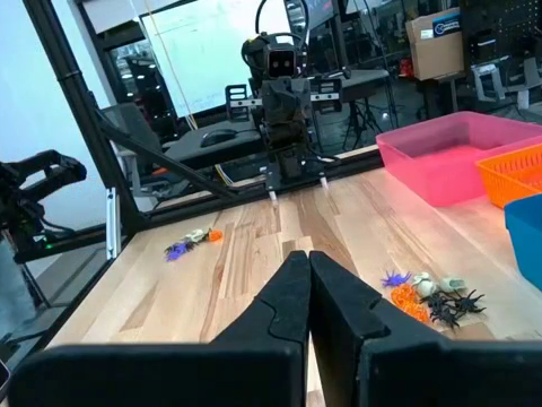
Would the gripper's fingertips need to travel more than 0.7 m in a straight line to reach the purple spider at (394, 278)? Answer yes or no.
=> no
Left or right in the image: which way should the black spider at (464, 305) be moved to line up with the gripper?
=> left
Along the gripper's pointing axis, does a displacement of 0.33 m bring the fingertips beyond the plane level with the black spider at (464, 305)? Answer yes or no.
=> yes
